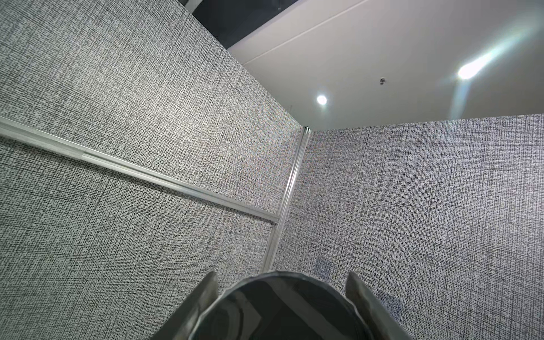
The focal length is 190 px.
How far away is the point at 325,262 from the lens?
734 mm

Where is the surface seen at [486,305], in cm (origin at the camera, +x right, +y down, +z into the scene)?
(51.0, 30.1, 46.1)

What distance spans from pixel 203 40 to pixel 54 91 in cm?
40.1

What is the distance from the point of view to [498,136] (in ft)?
1.804

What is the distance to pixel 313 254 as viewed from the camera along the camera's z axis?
77.2 cm

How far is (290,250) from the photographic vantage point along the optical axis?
846mm

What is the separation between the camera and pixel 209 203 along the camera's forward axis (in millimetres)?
693

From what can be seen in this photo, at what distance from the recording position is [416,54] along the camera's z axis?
0.538 meters

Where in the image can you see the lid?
[279,308]

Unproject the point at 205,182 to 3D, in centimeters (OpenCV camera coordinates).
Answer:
(-25.7, 3.0, 67.0)

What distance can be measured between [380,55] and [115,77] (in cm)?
73.5

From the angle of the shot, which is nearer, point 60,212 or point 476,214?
point 60,212

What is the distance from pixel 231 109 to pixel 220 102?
49mm

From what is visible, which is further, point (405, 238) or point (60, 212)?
point (405, 238)

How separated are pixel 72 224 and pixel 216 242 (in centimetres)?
40.0

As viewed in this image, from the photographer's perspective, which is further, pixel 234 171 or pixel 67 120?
pixel 234 171

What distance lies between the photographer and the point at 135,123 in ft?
1.686

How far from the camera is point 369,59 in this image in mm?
606
